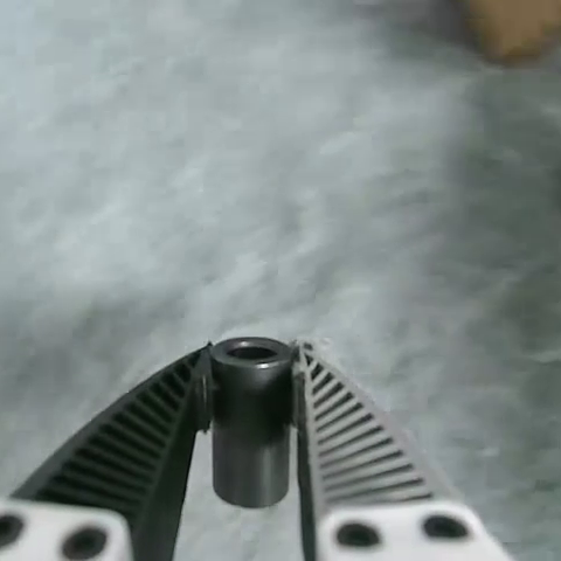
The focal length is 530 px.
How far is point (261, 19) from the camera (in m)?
0.21
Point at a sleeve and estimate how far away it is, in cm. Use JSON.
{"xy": [250, 435], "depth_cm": 12.6}
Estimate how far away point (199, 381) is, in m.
0.12
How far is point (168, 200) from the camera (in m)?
0.22
